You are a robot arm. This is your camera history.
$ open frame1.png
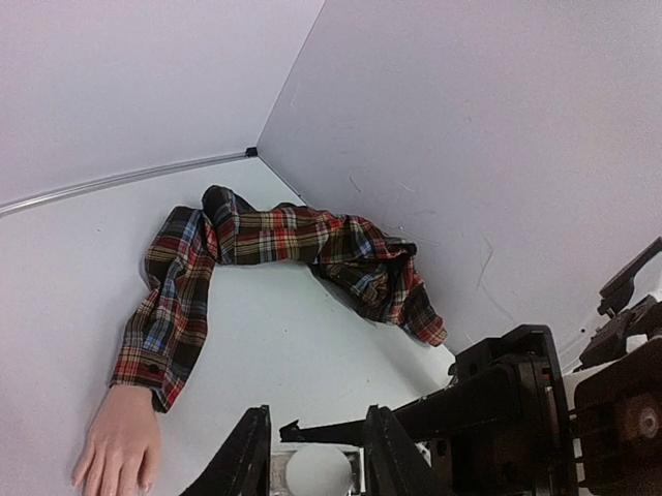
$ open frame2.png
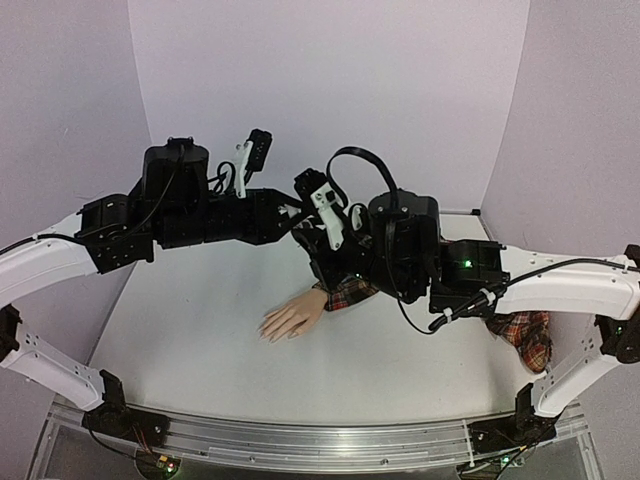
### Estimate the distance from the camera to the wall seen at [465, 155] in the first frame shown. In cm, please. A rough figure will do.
about 61 cm

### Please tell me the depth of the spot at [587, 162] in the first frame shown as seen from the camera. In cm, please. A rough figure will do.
about 47 cm

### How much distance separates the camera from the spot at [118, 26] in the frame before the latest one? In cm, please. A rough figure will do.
about 43 cm

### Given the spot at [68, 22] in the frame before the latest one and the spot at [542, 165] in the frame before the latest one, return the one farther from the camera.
the spot at [542, 165] in the frame before the latest one

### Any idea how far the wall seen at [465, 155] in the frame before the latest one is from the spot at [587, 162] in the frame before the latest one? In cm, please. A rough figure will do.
about 23 cm

